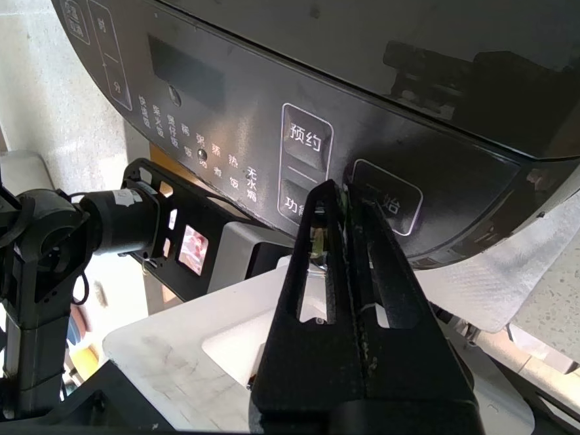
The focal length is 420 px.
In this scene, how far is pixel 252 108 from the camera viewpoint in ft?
0.467

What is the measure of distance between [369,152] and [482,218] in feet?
0.113

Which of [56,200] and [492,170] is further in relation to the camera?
[56,200]

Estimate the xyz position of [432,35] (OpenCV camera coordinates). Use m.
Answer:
(0.031, -0.040, 0.091)

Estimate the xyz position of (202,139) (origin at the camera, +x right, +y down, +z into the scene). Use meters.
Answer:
(-0.036, -0.032, 0.174)

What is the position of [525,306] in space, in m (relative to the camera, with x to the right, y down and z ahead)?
(0.186, 0.070, 0.327)

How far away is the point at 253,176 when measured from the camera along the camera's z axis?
16.2 cm

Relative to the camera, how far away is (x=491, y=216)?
0.104 meters

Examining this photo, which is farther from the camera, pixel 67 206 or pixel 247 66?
pixel 67 206

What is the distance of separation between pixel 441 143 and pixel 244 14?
0.228ft

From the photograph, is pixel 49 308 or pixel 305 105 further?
pixel 49 308

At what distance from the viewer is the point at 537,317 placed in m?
0.324

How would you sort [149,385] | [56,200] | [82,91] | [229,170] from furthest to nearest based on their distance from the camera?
[82,91]
[56,200]
[149,385]
[229,170]

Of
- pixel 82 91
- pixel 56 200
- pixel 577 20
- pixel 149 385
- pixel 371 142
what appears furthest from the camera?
pixel 82 91

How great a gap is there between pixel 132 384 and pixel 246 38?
21.2 cm

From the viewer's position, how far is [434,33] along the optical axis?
9.0 cm

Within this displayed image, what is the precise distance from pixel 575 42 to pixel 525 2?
1.2 cm

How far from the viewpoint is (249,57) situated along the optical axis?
13.2 cm

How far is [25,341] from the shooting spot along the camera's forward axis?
532 millimetres

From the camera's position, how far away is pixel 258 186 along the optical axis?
0.533 ft

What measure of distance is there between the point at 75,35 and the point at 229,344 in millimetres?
218

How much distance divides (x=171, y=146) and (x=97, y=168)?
0.641 metres

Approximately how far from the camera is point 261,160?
15.3 cm
